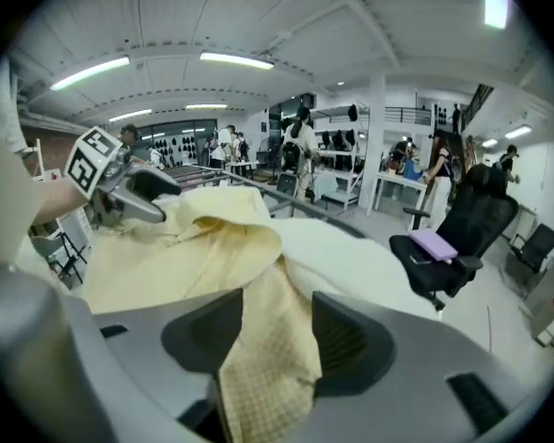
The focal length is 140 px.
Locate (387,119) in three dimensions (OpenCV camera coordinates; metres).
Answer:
(5.522, -5.163, 5.100)

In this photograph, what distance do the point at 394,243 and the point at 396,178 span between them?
150.4 centimetres

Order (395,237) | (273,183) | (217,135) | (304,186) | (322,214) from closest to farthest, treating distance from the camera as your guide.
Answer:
(322,214) < (395,237) < (304,186) < (217,135) < (273,183)

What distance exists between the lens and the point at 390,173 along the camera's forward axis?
76.76 inches

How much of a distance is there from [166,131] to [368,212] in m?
6.861

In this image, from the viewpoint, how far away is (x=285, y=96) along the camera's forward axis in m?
3.395

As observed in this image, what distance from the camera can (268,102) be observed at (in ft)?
13.303

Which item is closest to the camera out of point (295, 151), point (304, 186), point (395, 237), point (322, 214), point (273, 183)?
point (322, 214)

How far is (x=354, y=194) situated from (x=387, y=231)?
120.5cm

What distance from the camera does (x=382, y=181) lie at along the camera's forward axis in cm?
227.0

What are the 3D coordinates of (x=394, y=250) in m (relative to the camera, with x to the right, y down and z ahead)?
(0.810, 0.202, 0.795)

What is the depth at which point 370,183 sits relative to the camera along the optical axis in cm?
240.7

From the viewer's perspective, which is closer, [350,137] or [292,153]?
[292,153]

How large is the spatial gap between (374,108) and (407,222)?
2153mm

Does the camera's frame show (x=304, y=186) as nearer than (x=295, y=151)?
No

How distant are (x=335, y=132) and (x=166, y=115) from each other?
18.821 feet

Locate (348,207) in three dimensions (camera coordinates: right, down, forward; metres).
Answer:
(1.411, -0.280, 2.603)

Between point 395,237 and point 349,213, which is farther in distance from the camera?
point 349,213

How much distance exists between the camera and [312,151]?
1591 millimetres

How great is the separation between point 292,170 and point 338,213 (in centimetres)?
114.1

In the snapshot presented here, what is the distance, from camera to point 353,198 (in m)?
2.600

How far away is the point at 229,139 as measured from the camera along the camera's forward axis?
2.400m

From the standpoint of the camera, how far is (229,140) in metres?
2.420
